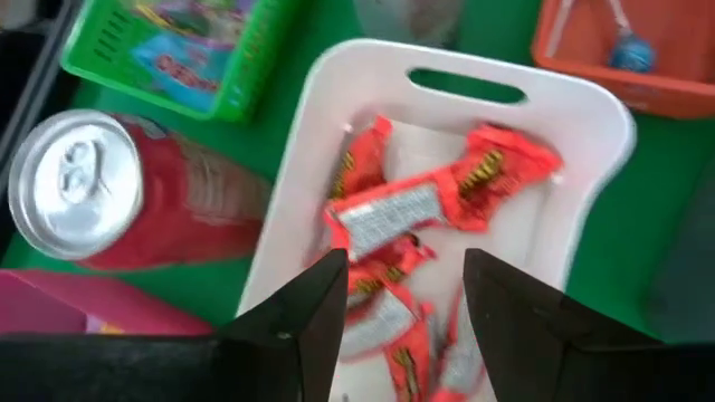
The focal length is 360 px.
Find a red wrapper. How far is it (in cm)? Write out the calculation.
Location: (361, 174)
Opposite edges: (347, 154), (382, 167)
Size in the image = √((382 − 347)² + (167 − 154)²) = 37 px
Physical size ≈ 2.2 cm
Depth = focal length × physical size ÷ size in the image = 360 × 2.2 ÷ 37 = 21.4 cm
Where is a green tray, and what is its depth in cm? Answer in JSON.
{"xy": [110, 31], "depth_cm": 23.2}
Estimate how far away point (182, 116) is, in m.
0.265
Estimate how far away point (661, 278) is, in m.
0.193
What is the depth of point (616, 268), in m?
0.207
